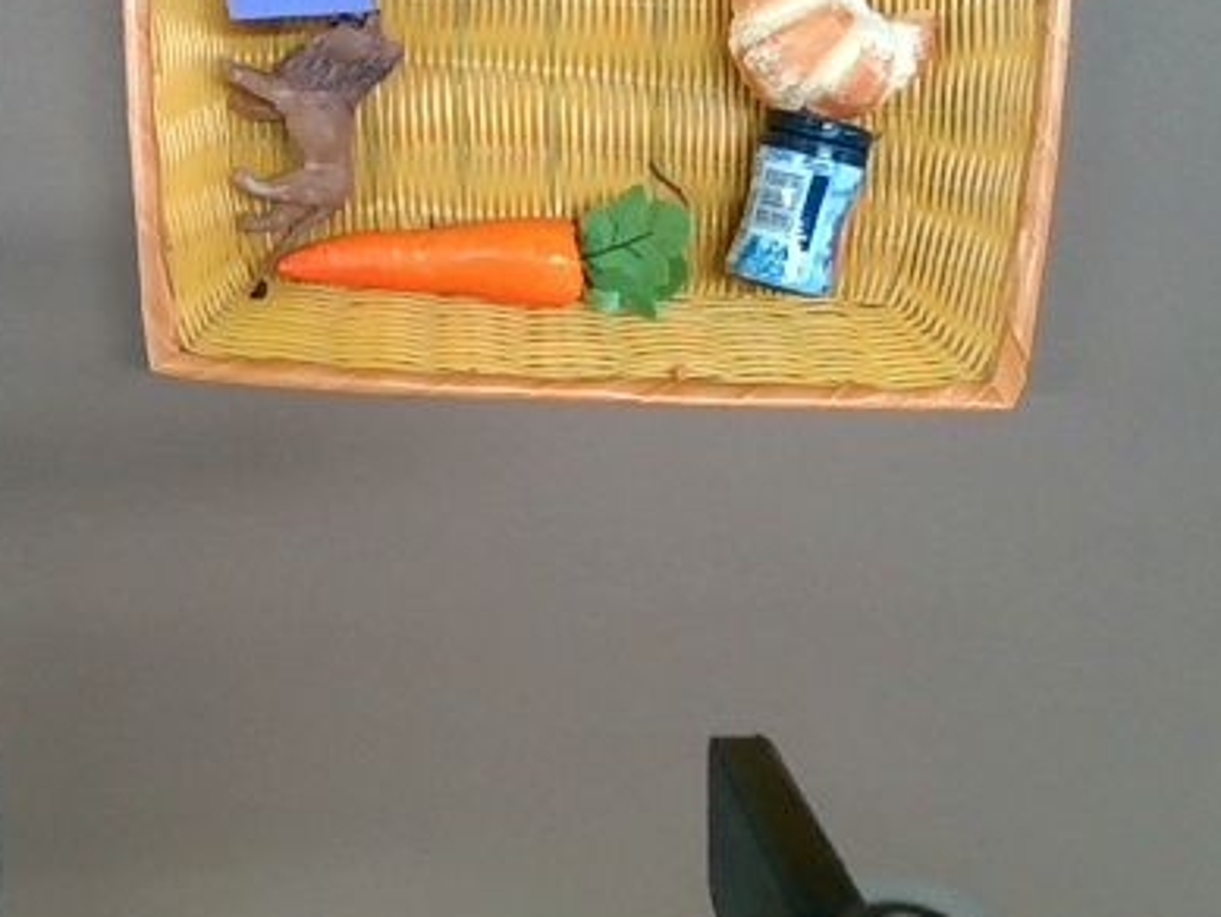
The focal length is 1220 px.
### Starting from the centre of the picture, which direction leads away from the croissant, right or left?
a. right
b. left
b.

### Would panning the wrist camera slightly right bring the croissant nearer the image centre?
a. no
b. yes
b.

